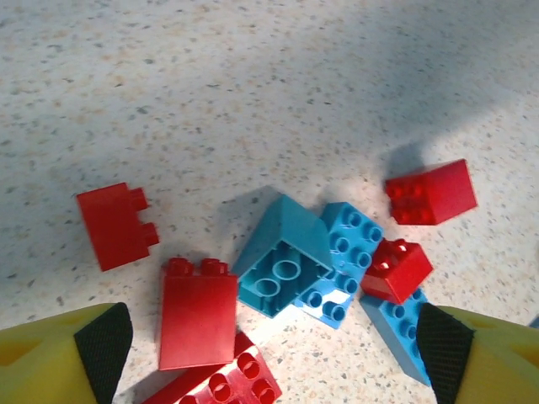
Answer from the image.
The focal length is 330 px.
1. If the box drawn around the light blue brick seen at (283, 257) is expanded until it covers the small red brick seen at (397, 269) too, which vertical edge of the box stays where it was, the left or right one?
left
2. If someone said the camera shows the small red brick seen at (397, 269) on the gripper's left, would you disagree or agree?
disagree
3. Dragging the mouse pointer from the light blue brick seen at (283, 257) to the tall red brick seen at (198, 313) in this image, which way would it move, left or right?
left
